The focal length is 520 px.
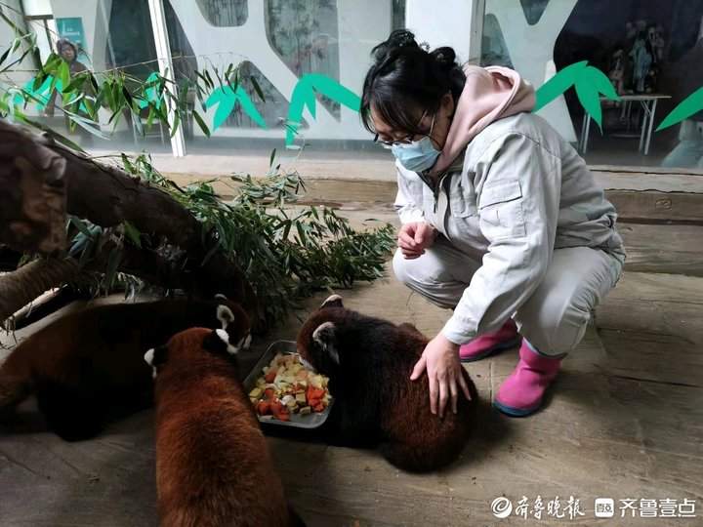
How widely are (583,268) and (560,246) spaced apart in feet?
0.49

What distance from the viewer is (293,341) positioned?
2580mm

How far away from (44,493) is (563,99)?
395 centimetres

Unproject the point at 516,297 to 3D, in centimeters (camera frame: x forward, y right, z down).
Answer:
(164, 52, 11)

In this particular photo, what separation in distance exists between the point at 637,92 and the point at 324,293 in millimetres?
2773

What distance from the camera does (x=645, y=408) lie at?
6.79 ft

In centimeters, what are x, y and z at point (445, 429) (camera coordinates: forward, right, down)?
(171, 31, 55)

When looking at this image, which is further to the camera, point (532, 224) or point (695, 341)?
point (695, 341)

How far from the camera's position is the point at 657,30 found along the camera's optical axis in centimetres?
369

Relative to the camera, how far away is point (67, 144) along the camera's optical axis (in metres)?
1.65

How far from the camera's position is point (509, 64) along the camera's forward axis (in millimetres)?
3963

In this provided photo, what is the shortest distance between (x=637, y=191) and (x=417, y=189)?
85.5 inches

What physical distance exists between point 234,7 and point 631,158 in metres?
3.50

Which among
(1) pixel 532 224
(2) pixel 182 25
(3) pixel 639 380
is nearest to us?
(1) pixel 532 224

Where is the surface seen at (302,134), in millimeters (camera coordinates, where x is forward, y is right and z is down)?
(4637, -441, -1158)

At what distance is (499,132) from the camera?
167 cm

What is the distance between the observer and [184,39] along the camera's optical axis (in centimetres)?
464

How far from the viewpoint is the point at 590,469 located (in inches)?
70.2

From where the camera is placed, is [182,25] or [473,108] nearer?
[473,108]

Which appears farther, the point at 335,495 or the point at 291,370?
the point at 291,370

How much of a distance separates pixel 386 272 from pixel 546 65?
202 cm

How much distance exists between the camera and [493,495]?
5.53ft

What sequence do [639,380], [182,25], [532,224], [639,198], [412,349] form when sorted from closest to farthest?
[532,224] < [412,349] < [639,380] < [639,198] < [182,25]
